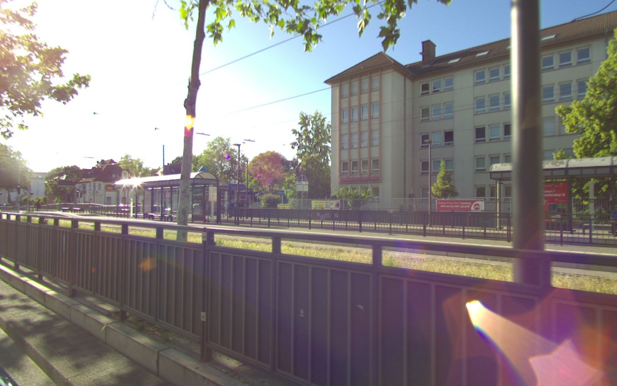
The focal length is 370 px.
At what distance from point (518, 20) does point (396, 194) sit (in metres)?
43.3

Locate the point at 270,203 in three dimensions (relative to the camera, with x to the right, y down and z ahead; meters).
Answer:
(-5.05, 1.38, 48.15)

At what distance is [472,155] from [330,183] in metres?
16.9

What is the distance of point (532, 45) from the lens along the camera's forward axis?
1.51 metres

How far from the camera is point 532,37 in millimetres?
1543

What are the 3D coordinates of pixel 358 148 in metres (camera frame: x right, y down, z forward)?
(7.15, -6.22, 53.21)

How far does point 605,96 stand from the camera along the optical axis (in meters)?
29.0

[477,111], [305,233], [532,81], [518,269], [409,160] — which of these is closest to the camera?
[532,81]

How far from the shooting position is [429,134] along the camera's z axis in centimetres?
4604

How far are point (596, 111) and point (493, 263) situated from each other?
81.7ft

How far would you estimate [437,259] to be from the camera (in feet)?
33.9

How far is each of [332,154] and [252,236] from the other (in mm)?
33223

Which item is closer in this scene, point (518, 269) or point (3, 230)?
point (3, 230)

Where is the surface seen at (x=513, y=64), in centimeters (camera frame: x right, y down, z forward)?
(86, -52, 159)

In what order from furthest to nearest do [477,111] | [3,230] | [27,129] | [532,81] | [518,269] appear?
[477,111] > [27,129] > [518,269] > [3,230] > [532,81]

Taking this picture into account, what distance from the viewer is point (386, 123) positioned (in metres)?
43.5

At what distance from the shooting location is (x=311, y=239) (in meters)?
14.0

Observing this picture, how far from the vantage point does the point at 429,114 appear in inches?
1819

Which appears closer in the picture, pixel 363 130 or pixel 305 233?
pixel 305 233

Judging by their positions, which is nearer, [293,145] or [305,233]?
[305,233]

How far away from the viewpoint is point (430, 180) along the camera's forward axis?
45.8 m

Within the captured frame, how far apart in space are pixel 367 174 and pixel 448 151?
32.3ft

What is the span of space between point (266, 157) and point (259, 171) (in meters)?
2.51
